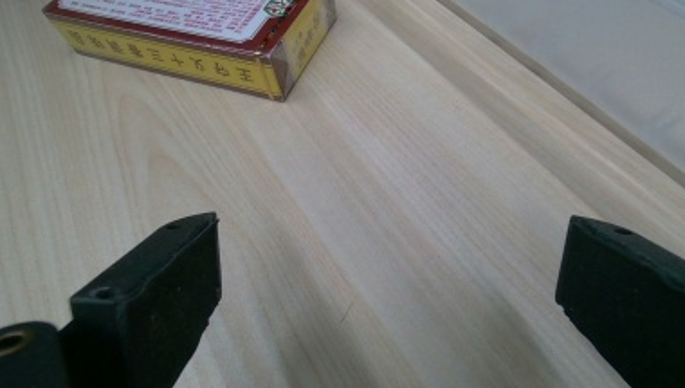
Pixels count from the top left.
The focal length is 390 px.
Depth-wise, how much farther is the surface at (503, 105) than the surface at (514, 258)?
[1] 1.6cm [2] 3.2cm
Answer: 2
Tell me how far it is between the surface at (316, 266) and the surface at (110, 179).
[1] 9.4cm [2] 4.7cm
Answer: 1
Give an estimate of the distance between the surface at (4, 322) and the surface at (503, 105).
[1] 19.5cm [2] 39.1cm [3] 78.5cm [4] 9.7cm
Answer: 1
